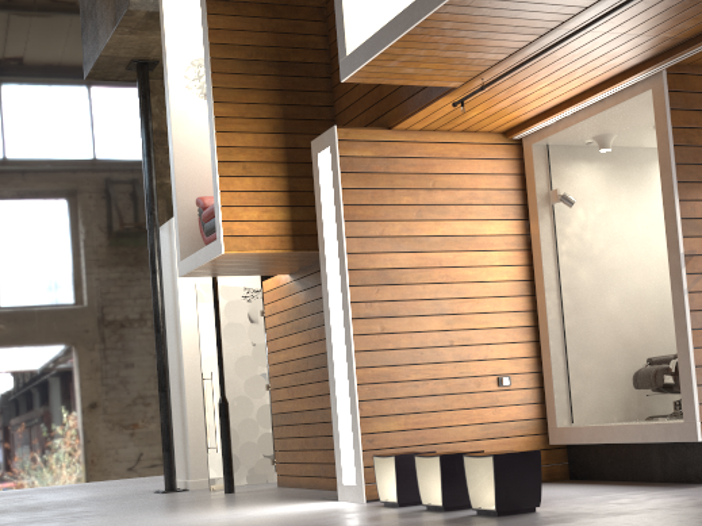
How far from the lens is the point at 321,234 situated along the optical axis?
1025 cm

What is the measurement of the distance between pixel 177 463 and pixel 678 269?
7.72m

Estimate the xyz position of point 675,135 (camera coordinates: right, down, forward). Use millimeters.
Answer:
(2351, -919, 8655)

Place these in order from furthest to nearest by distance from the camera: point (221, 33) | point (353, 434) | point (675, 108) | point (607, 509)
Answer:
1. point (221, 33)
2. point (353, 434)
3. point (675, 108)
4. point (607, 509)

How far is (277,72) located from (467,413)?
3585 millimetres

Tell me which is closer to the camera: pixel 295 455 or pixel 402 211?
pixel 402 211

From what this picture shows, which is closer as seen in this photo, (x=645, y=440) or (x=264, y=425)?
(x=645, y=440)

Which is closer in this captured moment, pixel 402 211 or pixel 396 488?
pixel 396 488

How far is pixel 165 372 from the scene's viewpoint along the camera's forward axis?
552 inches

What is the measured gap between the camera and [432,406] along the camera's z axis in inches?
388

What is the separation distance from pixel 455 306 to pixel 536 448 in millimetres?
1421

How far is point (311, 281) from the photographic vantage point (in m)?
11.9

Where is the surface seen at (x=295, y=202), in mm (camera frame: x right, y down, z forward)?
(-500, -548, 10959)

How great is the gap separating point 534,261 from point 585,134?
3.81 feet

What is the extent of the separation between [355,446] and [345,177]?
7.22 ft

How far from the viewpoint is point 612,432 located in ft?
30.6

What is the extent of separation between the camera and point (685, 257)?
8536 mm

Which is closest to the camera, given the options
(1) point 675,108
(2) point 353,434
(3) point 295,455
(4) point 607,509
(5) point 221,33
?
(4) point 607,509

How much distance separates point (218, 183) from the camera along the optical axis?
1071 centimetres

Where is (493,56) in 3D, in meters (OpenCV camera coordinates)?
(0.97, -1.41, 8.23)

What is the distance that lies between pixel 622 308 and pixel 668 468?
1921mm

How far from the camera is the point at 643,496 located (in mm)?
7936

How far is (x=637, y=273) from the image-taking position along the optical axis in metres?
10.6
